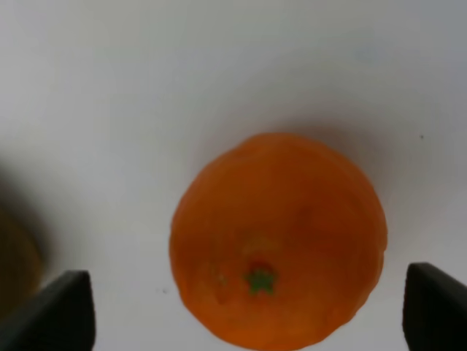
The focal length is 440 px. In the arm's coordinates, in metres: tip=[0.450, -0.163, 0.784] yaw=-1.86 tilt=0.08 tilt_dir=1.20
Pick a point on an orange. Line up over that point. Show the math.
Orange: at (279, 238)
Spot straight below the gripper: (250, 271)
Offset right in the picture ≈ 0.008 m
Offset up in the picture ≈ 0.008 m
Picture right, in the arm's axes = (cos(yaw), sin(yaw)) = (cos(-1.86), sin(-1.86)) = (-0.285, -0.958)
Picture up, in the arm's axes = (-sin(yaw), cos(yaw)) = (0.958, -0.285)
Move = offset right · picture right + offset up · picture up = 0.008 · (-0.285, -0.958) + 0.008 · (0.958, -0.285) = (0.005, -0.010) m
New position = tip + move = (0.450, -0.163) + (0.005, -0.010) = (0.455, -0.173) m
Length of the move = √(0.005² + (-0.010)²) = 0.011 m
Lined up to begin with (within 0.02 m)? 0.011 < 0.02, so yes
